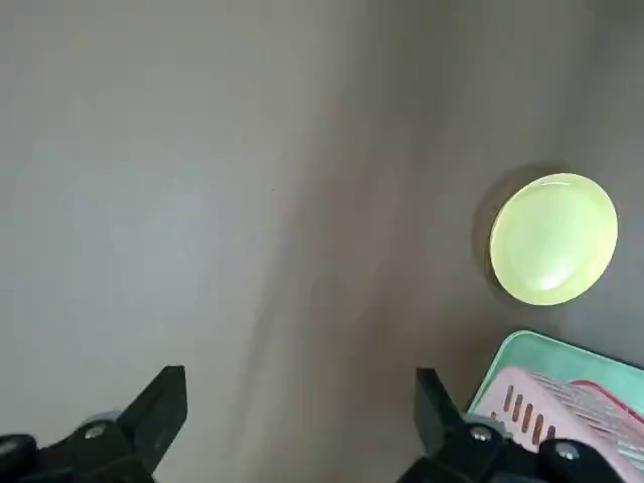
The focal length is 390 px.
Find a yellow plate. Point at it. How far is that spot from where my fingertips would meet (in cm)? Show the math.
Where the fingertips would meet: pixel (303, 373), depth ~ 15.6 cm
Yellow plate: pixel (553, 238), depth ~ 54.8 cm
Ahead = object depth - fingertip depth = 54.8 - 15.6 = 39.2 cm
Right of the fingertips ~ 33.3 cm
Down from the fingertips ~ -6.2 cm
Straight-line distance = sqrt(ahead**2 + right**2 + down**2) = sqrt(39.2**2 + 33.3**2 + (-6.2)**2) = 51.8 cm
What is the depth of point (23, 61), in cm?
43.5
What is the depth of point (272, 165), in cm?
48.9
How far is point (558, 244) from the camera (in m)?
0.550
